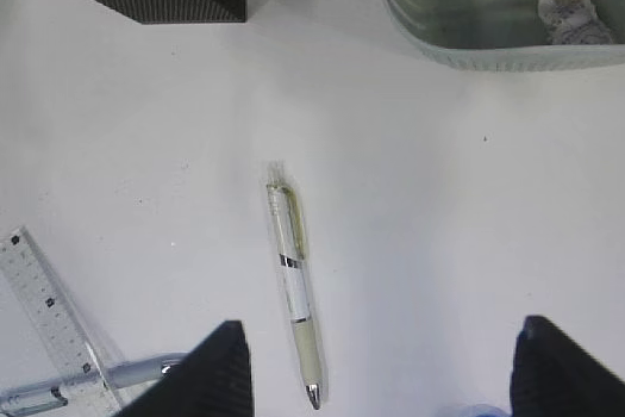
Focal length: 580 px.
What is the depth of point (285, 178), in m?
0.36
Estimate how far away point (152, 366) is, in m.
0.37
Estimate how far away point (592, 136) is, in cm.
32.8
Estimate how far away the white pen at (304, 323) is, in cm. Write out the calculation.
Physical size ≈ 14.9 cm
Edges: (277, 166), (319, 408)
Size in pixels = √((319 - 277)² + (408 - 166)²) = 246 px
Distance = focal length × physical size / size in pixels = 580 × 14.9 / 246 = 35.1 cm
